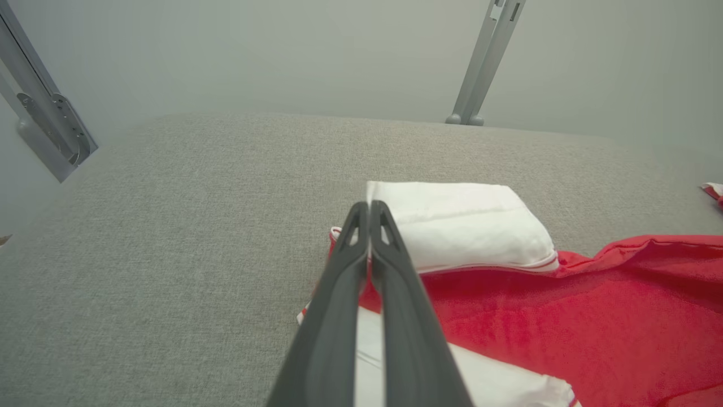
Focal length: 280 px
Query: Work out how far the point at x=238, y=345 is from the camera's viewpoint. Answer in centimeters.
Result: About 17.7 cm.
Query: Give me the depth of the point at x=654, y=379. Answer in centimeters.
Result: About 17.7 cm.
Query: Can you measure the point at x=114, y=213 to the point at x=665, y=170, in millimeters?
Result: About 697 mm.
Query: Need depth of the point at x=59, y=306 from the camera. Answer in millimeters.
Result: About 184 mm.
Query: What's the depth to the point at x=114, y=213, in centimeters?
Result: About 24.4 cm.
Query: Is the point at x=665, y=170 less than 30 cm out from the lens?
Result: No.
